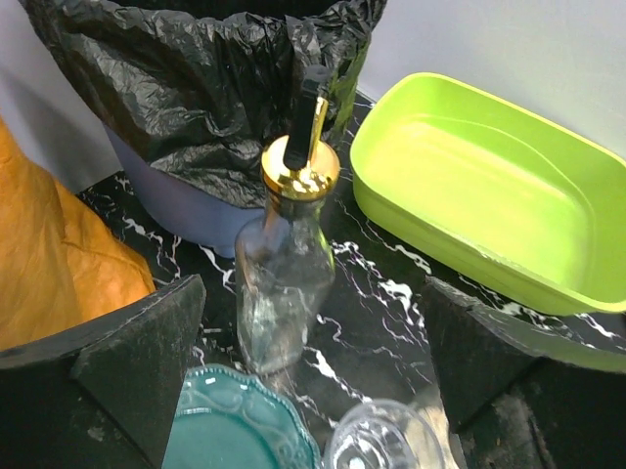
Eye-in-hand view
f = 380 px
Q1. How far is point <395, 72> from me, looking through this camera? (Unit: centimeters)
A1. 66.4cm

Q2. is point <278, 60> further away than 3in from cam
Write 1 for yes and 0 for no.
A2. 1

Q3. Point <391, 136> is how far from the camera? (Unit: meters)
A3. 0.566m

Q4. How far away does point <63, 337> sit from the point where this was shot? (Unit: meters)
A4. 0.087m

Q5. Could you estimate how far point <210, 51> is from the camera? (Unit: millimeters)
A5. 193mm

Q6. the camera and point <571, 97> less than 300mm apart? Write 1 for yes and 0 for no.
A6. 0

